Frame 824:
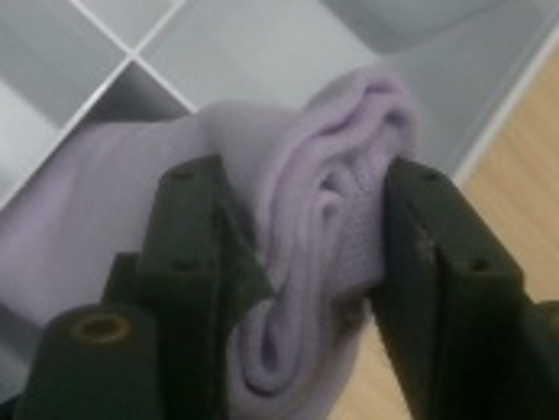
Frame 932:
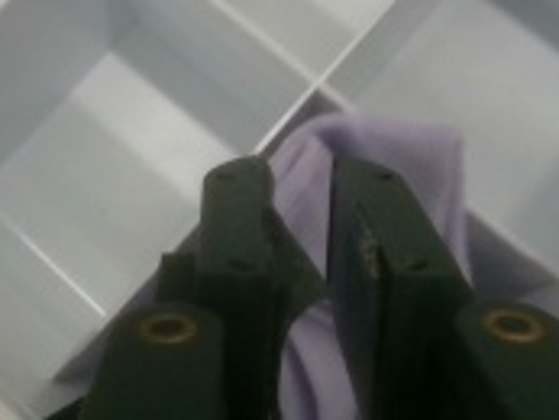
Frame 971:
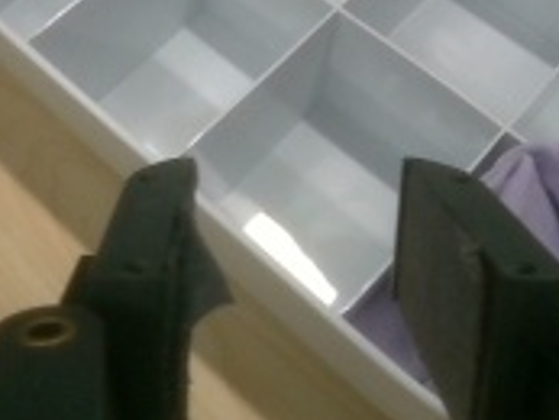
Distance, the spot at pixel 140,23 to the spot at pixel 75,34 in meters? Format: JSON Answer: {"result_m": 0.032}
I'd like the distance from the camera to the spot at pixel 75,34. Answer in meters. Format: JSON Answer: {"result_m": 0.221}
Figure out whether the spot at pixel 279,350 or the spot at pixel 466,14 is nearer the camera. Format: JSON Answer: {"result": "spot at pixel 279,350"}
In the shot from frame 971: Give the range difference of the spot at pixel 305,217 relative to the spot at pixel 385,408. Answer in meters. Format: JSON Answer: {"result_m": 0.038}
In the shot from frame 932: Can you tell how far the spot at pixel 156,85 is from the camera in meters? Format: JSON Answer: {"result_m": 0.194}
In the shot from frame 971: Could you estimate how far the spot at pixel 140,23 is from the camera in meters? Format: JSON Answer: {"result_m": 0.247}
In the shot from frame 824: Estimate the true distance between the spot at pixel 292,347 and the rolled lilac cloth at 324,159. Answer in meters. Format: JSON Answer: {"result_m": 0.025}
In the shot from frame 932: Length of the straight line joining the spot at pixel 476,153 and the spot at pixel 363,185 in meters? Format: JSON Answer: {"result_m": 0.110}
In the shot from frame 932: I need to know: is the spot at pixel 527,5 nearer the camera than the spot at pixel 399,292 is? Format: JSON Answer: {"result": false}
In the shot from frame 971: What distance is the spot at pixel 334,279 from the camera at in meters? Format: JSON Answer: {"result_m": 0.239}
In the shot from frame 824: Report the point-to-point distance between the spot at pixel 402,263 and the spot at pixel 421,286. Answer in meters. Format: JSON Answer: {"result_m": 0.007}
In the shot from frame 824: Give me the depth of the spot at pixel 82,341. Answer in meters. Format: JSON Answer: {"result_m": 0.066}
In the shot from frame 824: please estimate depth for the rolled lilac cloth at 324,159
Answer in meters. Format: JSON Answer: {"result_m": 0.096}
